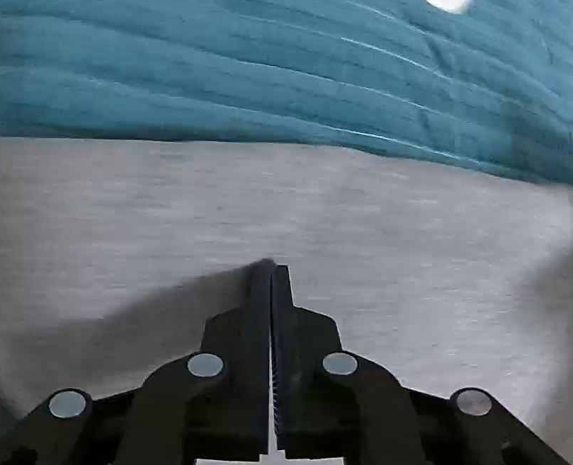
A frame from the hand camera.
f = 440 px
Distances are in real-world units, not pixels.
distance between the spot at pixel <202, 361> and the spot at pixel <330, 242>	6.4 cm
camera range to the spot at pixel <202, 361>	7.9 cm
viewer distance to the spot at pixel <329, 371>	7.7 cm
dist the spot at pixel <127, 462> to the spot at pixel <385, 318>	10.5 cm
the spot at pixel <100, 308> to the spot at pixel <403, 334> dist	9.9 cm
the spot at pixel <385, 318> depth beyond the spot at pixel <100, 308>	3.3 cm
